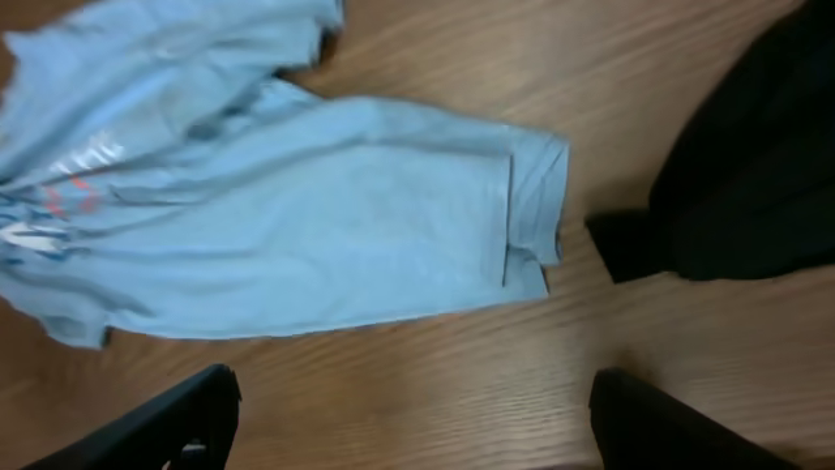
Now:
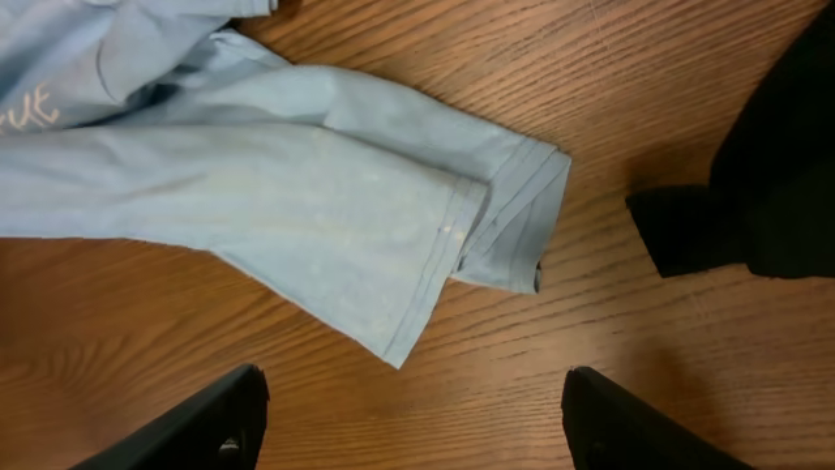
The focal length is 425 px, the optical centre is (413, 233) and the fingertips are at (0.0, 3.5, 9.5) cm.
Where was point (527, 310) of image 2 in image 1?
[509, 314]
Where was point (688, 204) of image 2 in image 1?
[631, 223]
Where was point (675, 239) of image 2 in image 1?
[624, 251]
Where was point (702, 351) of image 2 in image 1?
[651, 350]
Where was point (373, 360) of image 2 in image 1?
[377, 363]
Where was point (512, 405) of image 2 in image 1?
[496, 401]
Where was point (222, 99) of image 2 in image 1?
[269, 132]
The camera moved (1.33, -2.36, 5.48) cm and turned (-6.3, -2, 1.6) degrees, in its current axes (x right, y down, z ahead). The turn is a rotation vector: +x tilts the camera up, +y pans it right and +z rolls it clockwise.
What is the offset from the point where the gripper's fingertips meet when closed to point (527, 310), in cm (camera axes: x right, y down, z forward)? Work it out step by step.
Same point in image 1: (509, 314)
Lens distortion: small
With the camera's turn undone = (509, 314) rotated by (6.3, 2, -1.6) degrees = (525, 264)
Parallax in y = 264 - 310 = -46 px
Pixels from centre = 264 - 233 = 31 px
Depth = (focal length × move down - pixels from centre × move ahead) / parallax = (425 × (-2.36) - 31 × 5.48) / (-46) = (-1003 - 169.88) / (-46) = -1172.88 / (-46) = 25.5 cm
Right of the camera = (x - centre x) × depth / focal length = (527 - 413) × 25.5 / 425 = 6.8 cm
Down from the camera = (y - centre y) × depth / focal length = (310 - 233) × 25.5 / 425 = 4.6 cm
Offset = (right, down, depth) - fingertips = (6.8, 4.6, 25.5) - (0.0, 3.5, 9.5) = (6.8, 1.1, 16.0) cm
Is that point where the fingertips would close? no
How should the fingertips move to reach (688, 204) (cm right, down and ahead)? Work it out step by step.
Same point in image 1: (631, 223)
Lens distortion: small
With the camera's turn undone = (631, 223) rotated by (6.3, 2, -1.6) degrees = (651, 169)
Parallax in x = 651 - 688 = -37 px
Pixels from centre = 651 - 413 = 238 px
Depth = (focal length × move right - pixels from centre × move ahead) / parallax = (425 × 1.33 - 238 × 5.48) / (-37) = (565.25 - 1304.24) / (-37) = -738.99 / (-37) = 20.0 cm
Right of the camera = (x - centre x) × depth / focal length = (688 - 413) × 20.0 / 425 = 12.9 cm
Down from the camera = (y - centre y) × depth / focal length = (204 - 233) × 20.0 / 425 = -1.4 cm
Offset = (right, down, depth) - fingertips = (12.9, -1.4, 20.0) - (0.0, 3.5, 9.5) = (12.9, -4.9, 10.5) cm
Is that point where the fingertips would close? no
